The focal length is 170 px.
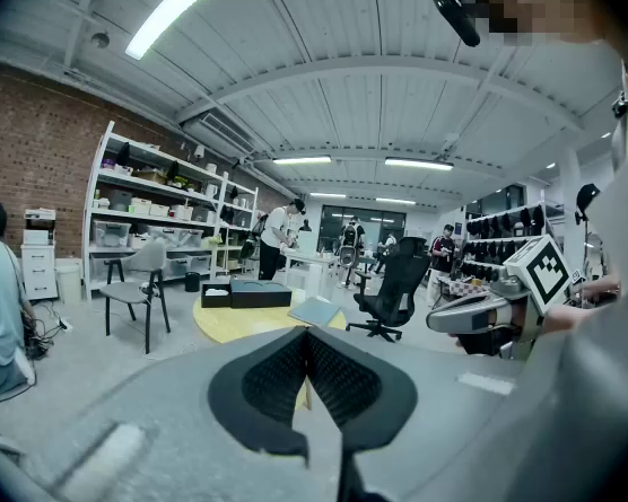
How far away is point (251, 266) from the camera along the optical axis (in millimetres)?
3821

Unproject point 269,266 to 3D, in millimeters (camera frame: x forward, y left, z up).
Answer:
(2324, 622, -224)

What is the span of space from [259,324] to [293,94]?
104.04 inches

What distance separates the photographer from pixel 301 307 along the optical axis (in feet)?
2.241

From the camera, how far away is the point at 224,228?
10.053ft

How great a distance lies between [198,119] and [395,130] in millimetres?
3170

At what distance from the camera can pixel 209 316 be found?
1.554ft

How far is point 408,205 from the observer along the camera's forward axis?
507.5 centimetres

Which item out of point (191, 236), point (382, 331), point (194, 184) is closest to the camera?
point (382, 331)

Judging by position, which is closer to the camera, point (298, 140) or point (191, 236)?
point (191, 236)

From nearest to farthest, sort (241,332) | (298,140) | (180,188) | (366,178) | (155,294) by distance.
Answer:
(241,332)
(155,294)
(180,188)
(298,140)
(366,178)

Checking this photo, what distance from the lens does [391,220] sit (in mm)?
5203

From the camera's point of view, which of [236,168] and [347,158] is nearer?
[347,158]

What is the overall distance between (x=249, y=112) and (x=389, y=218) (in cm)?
476.7

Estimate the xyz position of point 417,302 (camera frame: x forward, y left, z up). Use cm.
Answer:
(312.6, -209.4, -105.9)

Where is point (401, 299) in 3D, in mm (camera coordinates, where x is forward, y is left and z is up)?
(1449, -800, -446)

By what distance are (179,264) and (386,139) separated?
3.915m

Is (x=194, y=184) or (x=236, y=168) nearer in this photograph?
(x=194, y=184)

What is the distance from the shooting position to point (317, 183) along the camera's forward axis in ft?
16.914

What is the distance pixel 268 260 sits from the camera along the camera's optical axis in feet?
7.554

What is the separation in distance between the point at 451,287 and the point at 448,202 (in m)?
3.660

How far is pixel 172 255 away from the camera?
2.056 metres

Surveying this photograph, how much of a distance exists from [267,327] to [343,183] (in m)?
5.178
